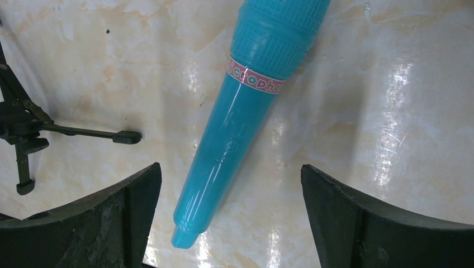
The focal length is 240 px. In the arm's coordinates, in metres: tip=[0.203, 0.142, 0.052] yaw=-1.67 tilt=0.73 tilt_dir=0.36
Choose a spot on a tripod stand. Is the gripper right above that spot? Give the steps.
Tripod stand: pixel (25, 119)
Where the gripper would land: (240, 160)
Offset right in the picture: about -0.214 m
Offset up in the picture: about 0.015 m
Picture right, in the arm's axes = (cos(yaw), sin(yaw)) = (cos(-1.67), sin(-1.67)) = (-0.099, -0.995)
Picture up, in the arm's axes = (-sin(yaw), cos(yaw)) = (0.995, -0.099)
Move = offset right * picture right + offset up * picture up = -0.214 * (-0.099, -0.995) + 0.015 * (0.995, -0.099) = (0.036, 0.211) m
Goal = tip + move = (0.203, 0.142) + (0.036, 0.211) = (0.239, 0.353) m
Length of the move = sqrt(0.036^2 + 0.211^2) = 0.214 m
Lined up (within 0.02 m)? 0.214 >= 0.02, so no
